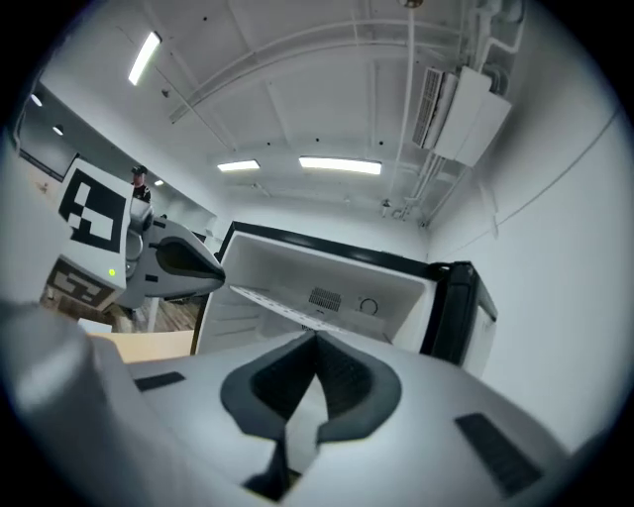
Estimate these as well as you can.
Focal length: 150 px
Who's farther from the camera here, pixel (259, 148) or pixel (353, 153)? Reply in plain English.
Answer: In this photo, of pixel (259, 148) and pixel (353, 153), the more distant one is pixel (259, 148).
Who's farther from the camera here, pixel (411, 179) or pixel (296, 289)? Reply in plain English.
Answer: In this photo, of pixel (411, 179) and pixel (296, 289), the more distant one is pixel (411, 179).
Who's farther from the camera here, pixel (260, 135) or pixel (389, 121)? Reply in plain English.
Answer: In this photo, of pixel (260, 135) and pixel (389, 121), the more distant one is pixel (260, 135).
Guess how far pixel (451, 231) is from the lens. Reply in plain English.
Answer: The camera sees pixel (451, 231) at a depth of 1.9 m.
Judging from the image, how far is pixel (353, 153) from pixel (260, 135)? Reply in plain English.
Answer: Going straight from pixel (353, 153) to pixel (260, 135) covers 1.9 m.
